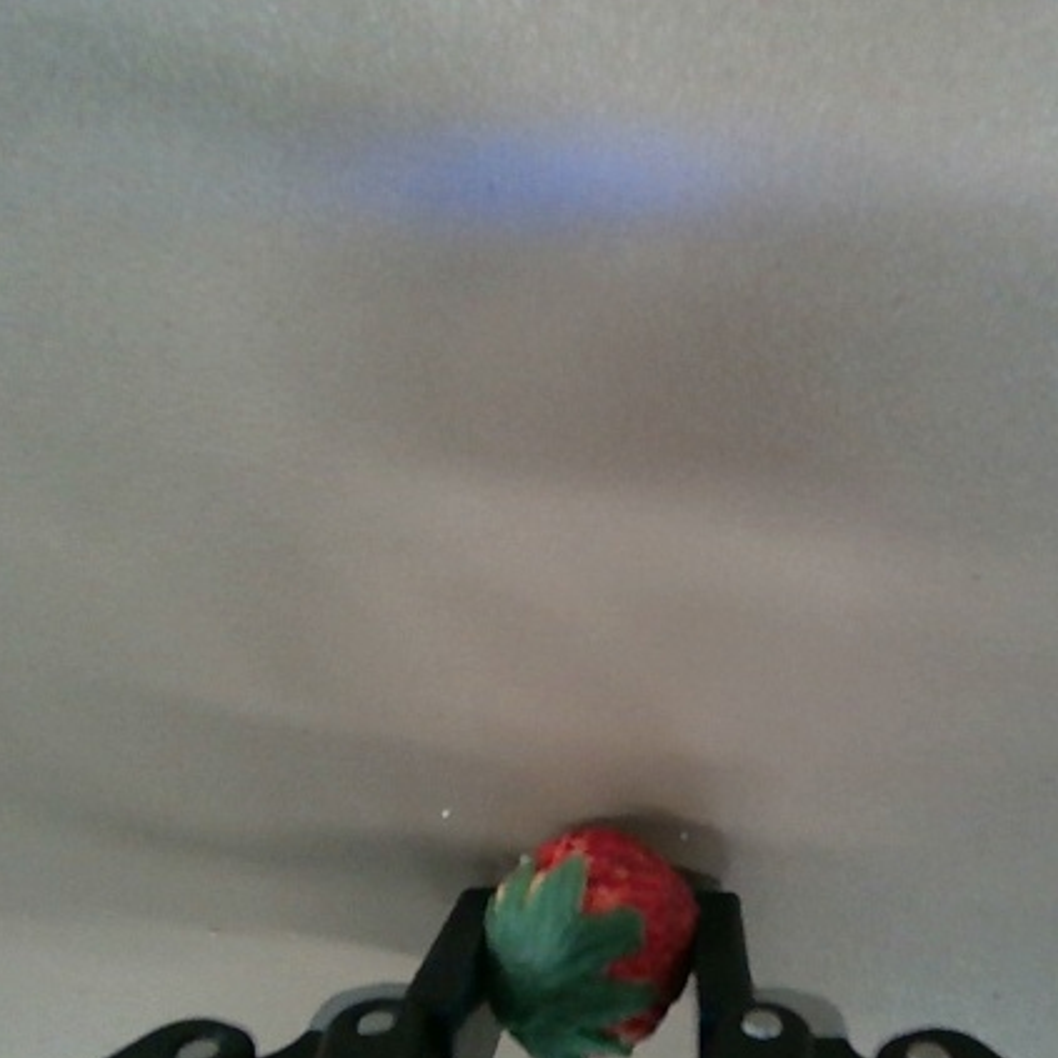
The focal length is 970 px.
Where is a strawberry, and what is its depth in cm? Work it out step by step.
Location: (591, 924)
Endpoints: (511, 1029), (664, 861)
Size in the image = √((664 − 511)² + (1029 − 861)²) = 227 px
Actual size ≈ 3.1 cm
Distance from the camera = focal length × actual size ÷ size in the image = 970 × 3.1 ÷ 227 = 13.2 cm
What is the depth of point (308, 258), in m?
0.114
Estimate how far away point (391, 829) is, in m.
0.151
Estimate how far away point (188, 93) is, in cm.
10.6
